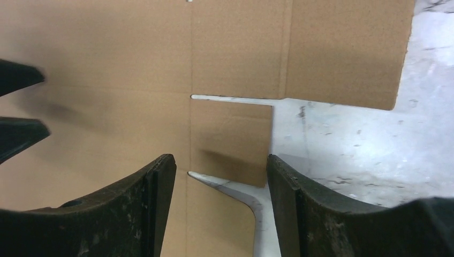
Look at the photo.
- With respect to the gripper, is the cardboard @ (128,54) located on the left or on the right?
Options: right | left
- left
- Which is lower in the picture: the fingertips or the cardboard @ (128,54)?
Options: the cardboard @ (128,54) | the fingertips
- the fingertips
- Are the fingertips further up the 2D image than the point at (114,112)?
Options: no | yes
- no
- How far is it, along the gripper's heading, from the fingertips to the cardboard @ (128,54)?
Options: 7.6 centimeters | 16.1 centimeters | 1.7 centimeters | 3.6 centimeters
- 7.6 centimeters
